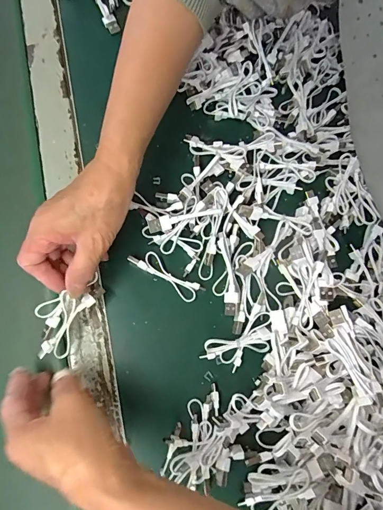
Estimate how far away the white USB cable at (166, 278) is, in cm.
35.2
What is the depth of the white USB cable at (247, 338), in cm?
33.8
